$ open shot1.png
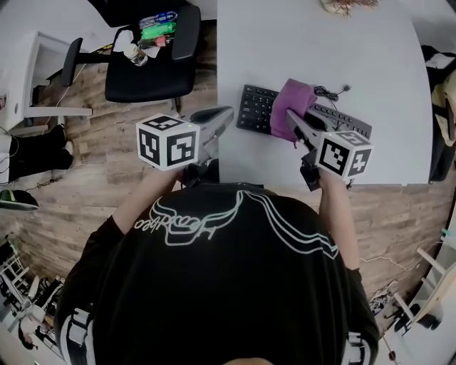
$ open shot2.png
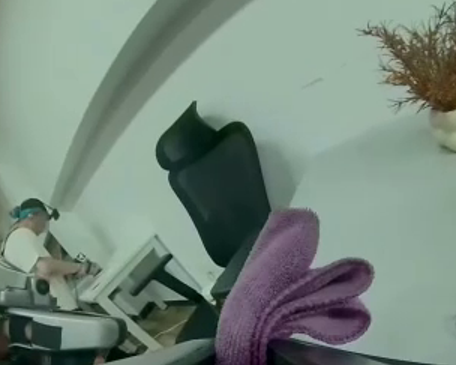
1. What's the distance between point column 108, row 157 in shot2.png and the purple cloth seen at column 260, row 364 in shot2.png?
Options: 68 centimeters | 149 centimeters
149 centimeters
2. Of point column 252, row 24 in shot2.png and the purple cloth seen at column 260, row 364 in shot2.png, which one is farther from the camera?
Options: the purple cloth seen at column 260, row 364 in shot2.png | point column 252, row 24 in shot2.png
point column 252, row 24 in shot2.png
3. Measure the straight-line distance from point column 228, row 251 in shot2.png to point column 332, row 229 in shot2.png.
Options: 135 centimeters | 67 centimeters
67 centimeters
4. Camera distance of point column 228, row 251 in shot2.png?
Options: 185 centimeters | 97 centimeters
97 centimeters
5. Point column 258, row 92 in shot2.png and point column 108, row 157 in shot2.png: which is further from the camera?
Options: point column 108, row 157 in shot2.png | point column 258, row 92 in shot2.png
point column 108, row 157 in shot2.png
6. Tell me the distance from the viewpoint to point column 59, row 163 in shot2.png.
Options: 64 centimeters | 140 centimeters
140 centimeters
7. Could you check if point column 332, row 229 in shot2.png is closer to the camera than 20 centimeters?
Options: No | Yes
No
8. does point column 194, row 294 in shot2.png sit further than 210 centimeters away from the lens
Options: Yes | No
No
